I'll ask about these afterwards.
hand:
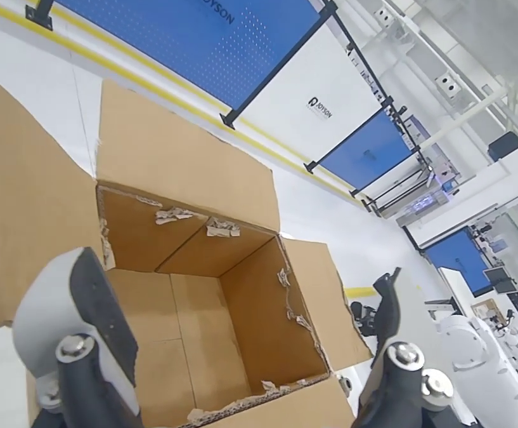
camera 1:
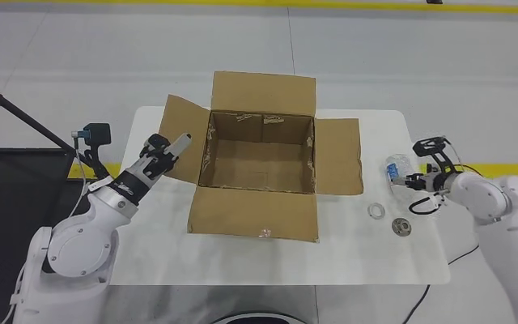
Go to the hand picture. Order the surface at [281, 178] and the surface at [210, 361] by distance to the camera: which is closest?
surface at [210, 361]

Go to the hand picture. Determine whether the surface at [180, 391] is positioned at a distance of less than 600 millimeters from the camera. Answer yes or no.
yes

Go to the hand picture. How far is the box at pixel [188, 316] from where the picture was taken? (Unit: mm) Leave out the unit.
466

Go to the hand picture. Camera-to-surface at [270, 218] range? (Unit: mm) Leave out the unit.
494

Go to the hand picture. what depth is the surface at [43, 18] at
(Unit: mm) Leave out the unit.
1664

